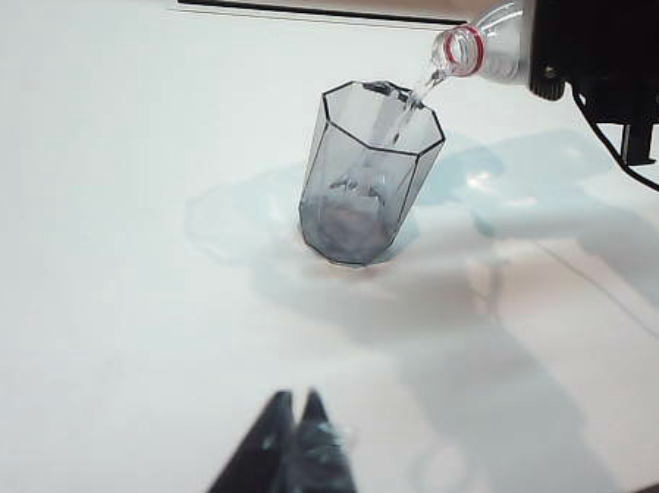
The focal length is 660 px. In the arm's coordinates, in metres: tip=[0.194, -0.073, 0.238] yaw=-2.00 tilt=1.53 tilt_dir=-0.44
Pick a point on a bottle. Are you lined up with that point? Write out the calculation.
Bottle: pixel (488, 47)
Where the gripper would land if lowered straight down: below the image
Gap right in the image ~ 0.104 m
Gap up in the image ~ 0.341 m
Image right, in the arm's axes = (cos(yaw), sin(yaw)) = (cos(-2.00), sin(-2.00)) = (-0.416, -0.909)
Image up, in the arm's axes = (-sin(yaw), cos(yaw)) = (0.909, -0.416)
Move = gap right * image right + gap up * image up = 0.104 * (-0.416, -0.909) + 0.341 * (0.909, -0.416) = (0.267, -0.236) m
Goal = tip + move = (0.194, -0.073) + (0.267, -0.236) = (0.461, -0.309) m
Length of the move = sqrt(0.267**2 + (-0.236)**2) = 0.356 m
Lined up (within 0.02 m)? 0.356 >= 0.02, so no
